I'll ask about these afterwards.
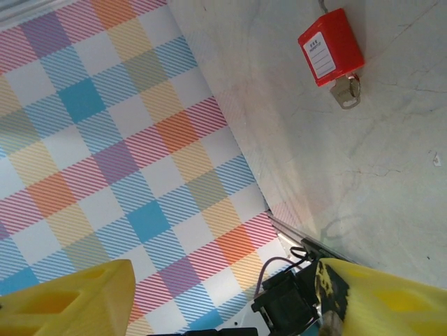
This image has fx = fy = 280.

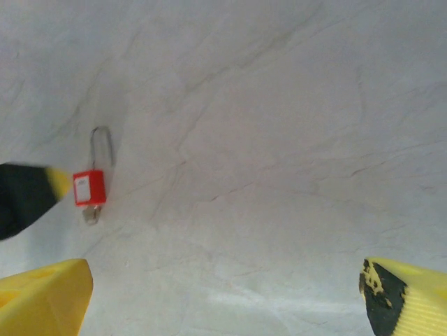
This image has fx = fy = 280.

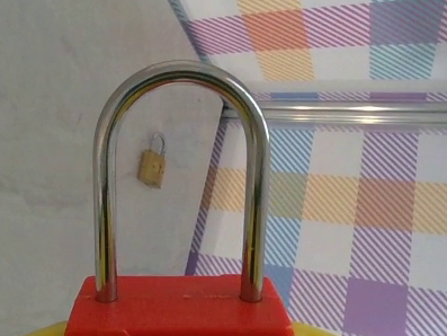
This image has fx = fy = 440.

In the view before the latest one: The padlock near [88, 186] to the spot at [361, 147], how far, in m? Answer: approx. 0.317 metres
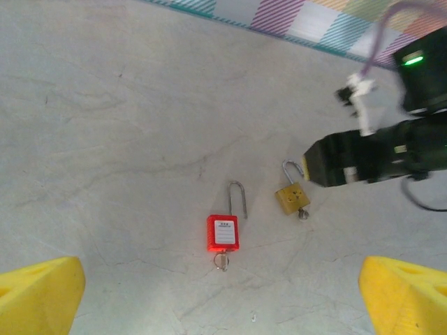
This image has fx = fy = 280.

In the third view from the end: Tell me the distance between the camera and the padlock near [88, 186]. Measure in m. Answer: approx. 0.354 metres
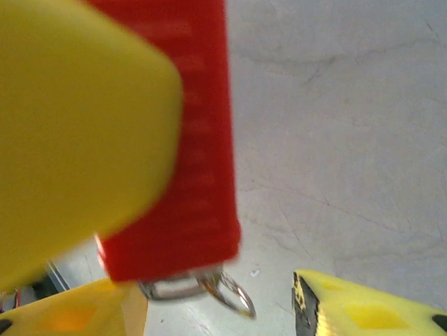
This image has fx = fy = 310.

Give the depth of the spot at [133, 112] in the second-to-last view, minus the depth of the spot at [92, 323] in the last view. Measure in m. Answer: 0.351 metres
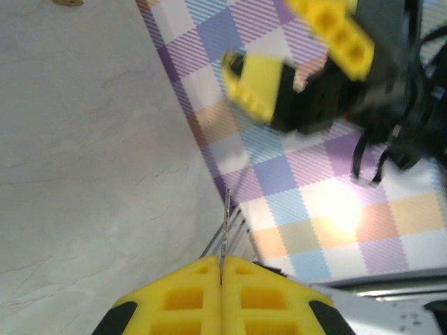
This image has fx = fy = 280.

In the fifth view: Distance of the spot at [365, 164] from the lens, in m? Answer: approx. 0.280 metres
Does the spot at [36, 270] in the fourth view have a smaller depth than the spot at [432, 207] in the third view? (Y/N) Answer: Y
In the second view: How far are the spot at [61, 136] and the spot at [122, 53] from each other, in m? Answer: approx. 0.161 metres
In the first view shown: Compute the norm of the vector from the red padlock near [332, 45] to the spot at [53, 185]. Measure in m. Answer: approx. 0.703 metres
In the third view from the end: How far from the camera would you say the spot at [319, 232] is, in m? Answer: approx. 0.428 metres
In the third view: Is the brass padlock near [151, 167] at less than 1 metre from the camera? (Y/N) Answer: Y
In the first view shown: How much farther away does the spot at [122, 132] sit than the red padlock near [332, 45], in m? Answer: approx. 0.501 metres
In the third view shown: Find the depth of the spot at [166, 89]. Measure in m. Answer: approx. 0.620 metres
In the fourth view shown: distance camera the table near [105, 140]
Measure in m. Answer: approx. 0.382 metres
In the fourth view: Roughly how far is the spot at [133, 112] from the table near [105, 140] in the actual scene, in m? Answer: approx. 0.062 metres
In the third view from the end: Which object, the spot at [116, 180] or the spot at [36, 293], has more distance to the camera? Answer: the spot at [116, 180]
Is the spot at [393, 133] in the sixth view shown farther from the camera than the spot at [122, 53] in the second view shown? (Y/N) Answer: N
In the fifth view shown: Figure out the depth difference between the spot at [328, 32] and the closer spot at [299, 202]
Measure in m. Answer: approx. 0.045 metres
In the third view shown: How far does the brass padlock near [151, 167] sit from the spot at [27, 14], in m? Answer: approx. 0.253 metres
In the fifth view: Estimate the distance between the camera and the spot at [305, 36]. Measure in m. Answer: approx. 0.346 metres
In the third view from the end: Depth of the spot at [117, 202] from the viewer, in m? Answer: approx. 0.352 metres
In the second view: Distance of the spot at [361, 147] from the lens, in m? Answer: approx. 0.228 metres
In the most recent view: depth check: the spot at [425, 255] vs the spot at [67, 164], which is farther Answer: the spot at [425, 255]
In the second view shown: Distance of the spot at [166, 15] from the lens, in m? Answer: approx. 0.318 metres
